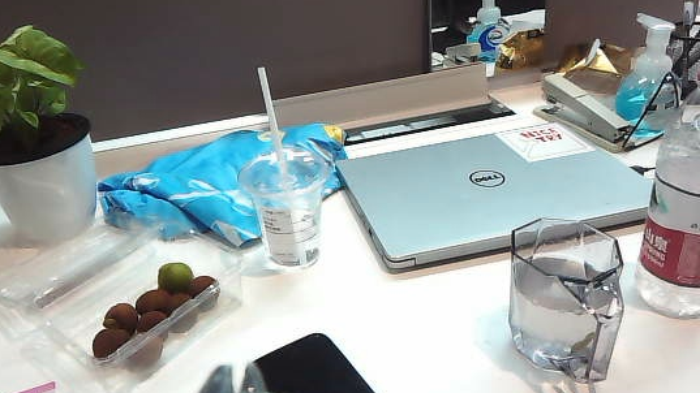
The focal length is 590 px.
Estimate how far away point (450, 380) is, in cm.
48.4
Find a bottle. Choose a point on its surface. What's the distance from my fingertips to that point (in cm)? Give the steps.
Where the fingertips would meet: pixel (236, 389), depth ~ 9.5 cm
Bottle: pixel (669, 255), depth ~ 50.0 cm
Forward = object depth - fingertip depth = 50.0 - 9.5 = 40.5 cm
Right of the fingertips ~ 32.5 cm
Down from the fingertips ~ 4.9 cm
Distance = sqrt(forward**2 + right**2 + down**2) = sqrt(40.5**2 + 32.5**2 + 4.9**2) = 52.2 cm
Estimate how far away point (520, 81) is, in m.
1.026
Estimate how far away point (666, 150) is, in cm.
48.2
